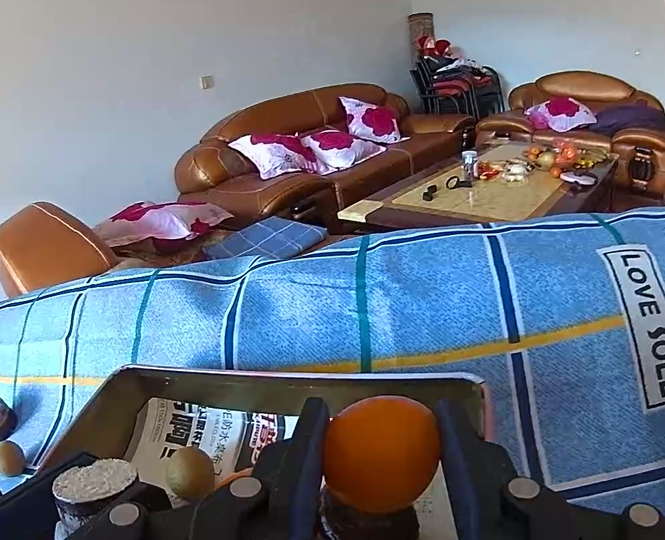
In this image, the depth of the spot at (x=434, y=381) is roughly 16.1 cm.
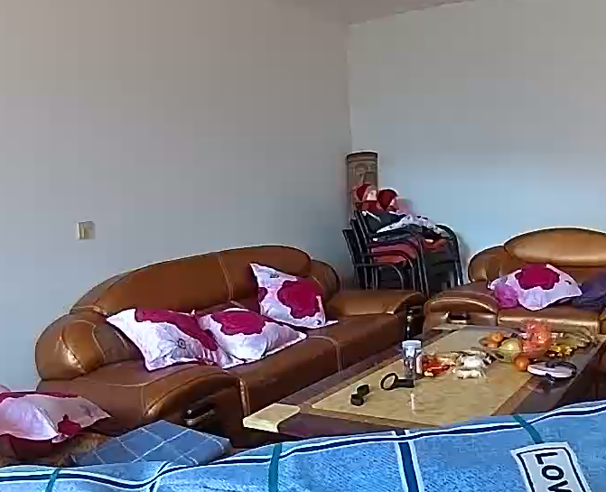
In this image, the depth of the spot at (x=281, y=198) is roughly 395.3 cm.
